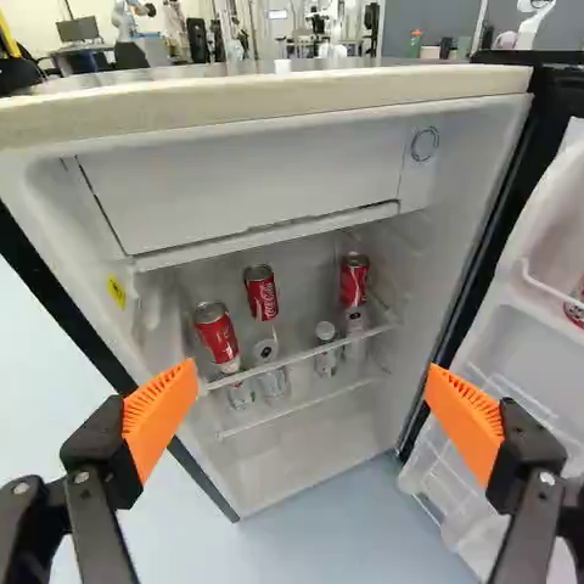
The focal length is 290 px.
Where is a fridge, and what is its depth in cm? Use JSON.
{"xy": [479, 181], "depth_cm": 32.8}
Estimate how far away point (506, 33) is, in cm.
225.3
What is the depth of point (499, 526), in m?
0.458
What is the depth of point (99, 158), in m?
0.238
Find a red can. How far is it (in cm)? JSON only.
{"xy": [355, 264], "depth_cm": 55.4}
